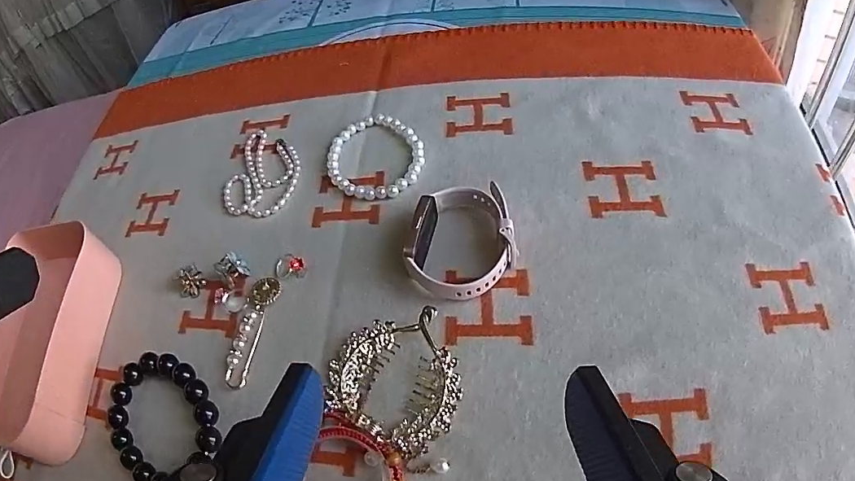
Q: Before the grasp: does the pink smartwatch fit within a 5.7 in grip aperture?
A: yes
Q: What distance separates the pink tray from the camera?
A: 11 in
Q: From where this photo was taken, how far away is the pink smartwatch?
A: 12 in
